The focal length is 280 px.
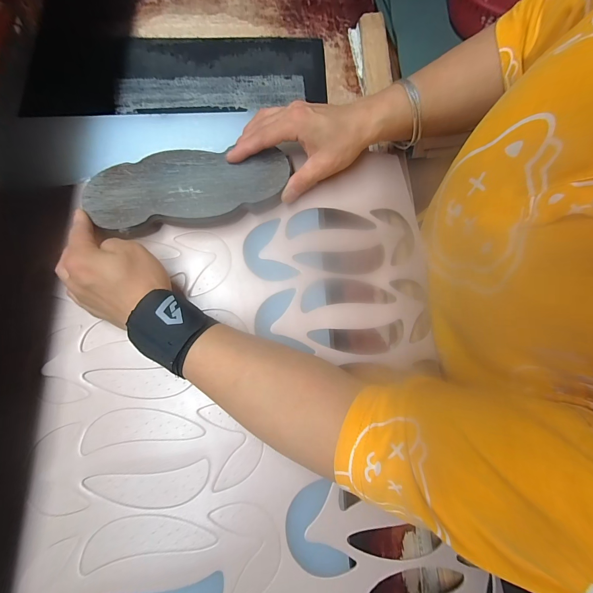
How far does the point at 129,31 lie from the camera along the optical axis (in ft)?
1.394

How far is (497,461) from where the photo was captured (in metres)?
0.139

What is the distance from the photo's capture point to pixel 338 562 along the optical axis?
0.733 ft

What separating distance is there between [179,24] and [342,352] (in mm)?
544

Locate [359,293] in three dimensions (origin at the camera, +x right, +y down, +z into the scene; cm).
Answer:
(6.4, -0.3, 28.7)

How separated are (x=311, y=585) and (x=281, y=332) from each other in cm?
19.4

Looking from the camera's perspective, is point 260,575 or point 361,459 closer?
point 361,459

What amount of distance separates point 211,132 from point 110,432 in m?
0.322

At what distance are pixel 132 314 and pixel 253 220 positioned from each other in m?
0.145

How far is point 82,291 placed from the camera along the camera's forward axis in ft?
0.736

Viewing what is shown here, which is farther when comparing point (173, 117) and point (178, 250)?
point (173, 117)

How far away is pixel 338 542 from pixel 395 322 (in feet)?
0.631

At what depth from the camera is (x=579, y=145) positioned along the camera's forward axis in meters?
0.164

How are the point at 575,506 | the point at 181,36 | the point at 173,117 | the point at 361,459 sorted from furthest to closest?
the point at 181,36 > the point at 173,117 > the point at 361,459 > the point at 575,506

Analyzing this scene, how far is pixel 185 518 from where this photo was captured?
0.228 m

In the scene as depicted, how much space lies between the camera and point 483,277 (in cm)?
20.4

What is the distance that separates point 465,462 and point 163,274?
24.6 centimetres

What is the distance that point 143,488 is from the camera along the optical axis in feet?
0.767

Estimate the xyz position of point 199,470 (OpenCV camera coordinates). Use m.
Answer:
(-0.081, 0.146, 0.238)

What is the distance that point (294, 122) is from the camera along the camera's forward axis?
25.7cm

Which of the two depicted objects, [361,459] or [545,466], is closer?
[545,466]

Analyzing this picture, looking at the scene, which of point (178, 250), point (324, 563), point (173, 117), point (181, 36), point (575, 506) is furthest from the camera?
point (181, 36)

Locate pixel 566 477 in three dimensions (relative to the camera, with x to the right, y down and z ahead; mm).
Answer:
(118, 79, 124)
